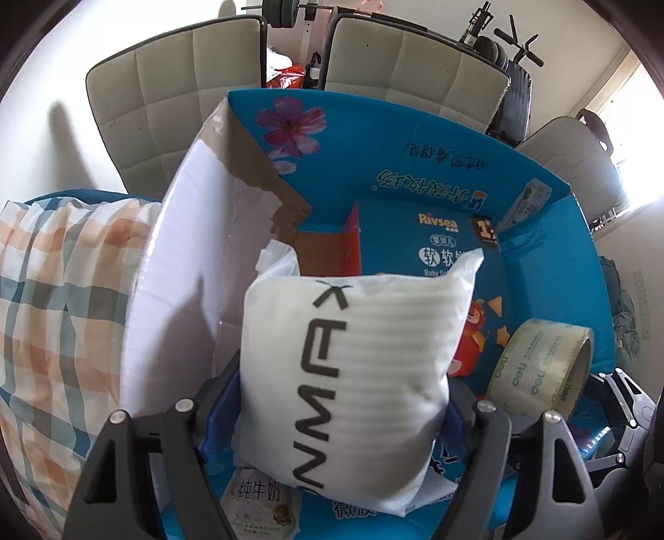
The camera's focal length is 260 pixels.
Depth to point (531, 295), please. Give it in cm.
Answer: It's about 20.1 centimetres away.
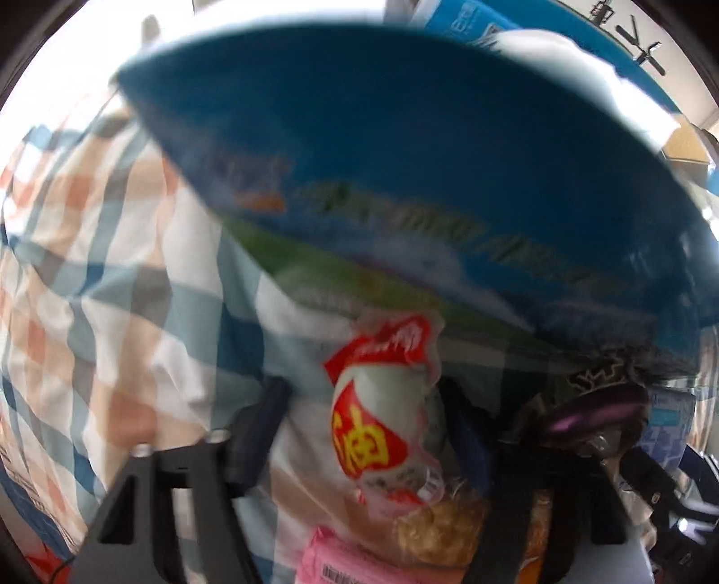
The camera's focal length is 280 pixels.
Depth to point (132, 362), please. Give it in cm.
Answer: It's about 10.8 centimetres away.
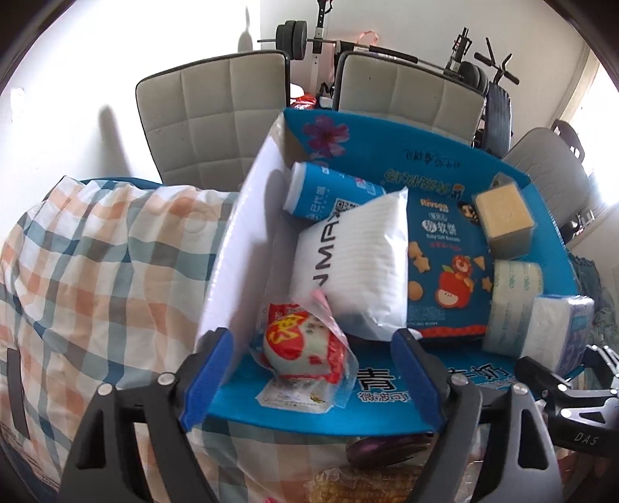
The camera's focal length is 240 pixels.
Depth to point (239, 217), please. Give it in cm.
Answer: It's about 14.5 centimetres away.
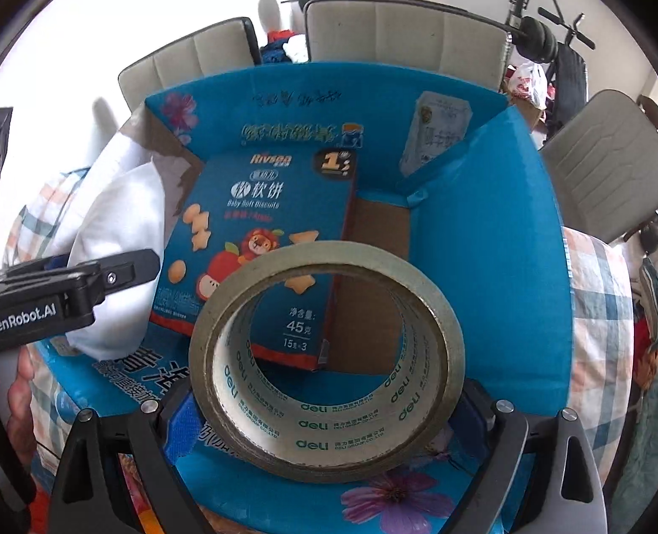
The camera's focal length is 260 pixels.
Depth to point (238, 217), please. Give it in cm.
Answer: It's about 15.9 centimetres away.
